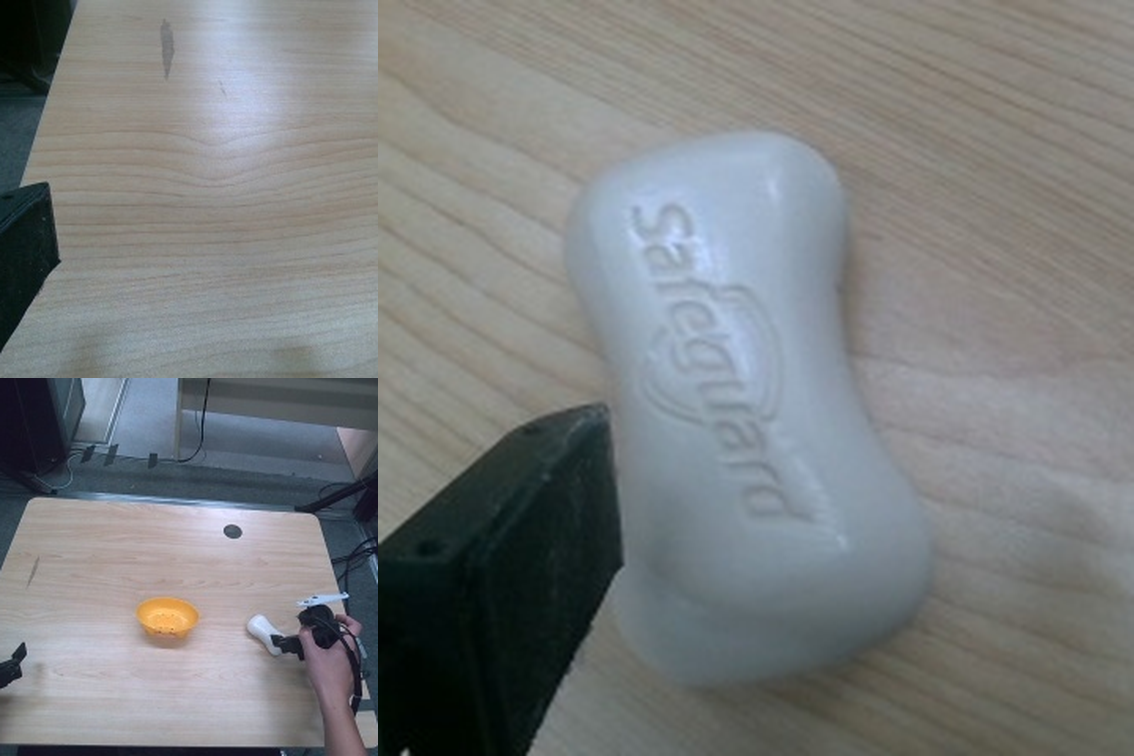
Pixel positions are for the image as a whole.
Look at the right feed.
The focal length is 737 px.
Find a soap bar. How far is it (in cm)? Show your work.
Position in the image: (750, 406)
Edge pixels: (665, 150), (798, 670)
Apparent span = √((798 - 665)² + (670 - 150)²) = 537 px
True span ≈ 8.7 cm
Depth = focal length × true span / apparent span = 737 × 8.7 / 537 = 11.9 cm
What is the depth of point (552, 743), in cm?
12.9
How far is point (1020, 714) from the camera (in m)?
0.124
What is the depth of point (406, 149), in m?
0.161
